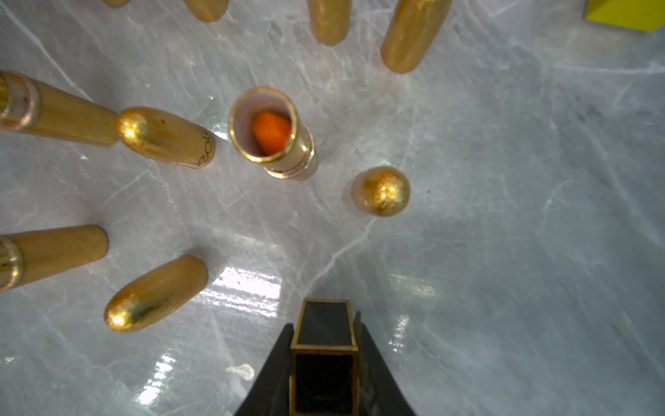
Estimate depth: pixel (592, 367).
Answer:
4.3 in
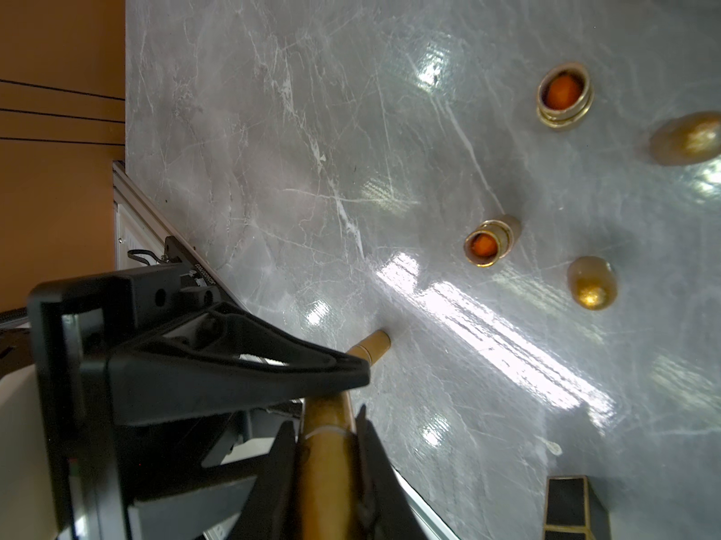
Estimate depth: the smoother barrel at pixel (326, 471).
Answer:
2.9 in
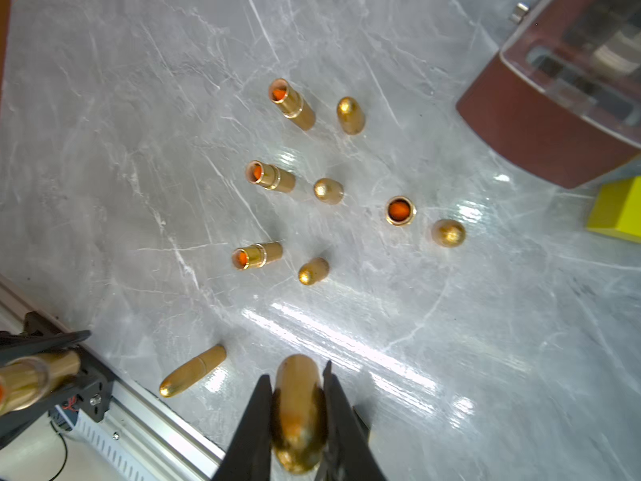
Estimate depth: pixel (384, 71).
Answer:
8.7 in
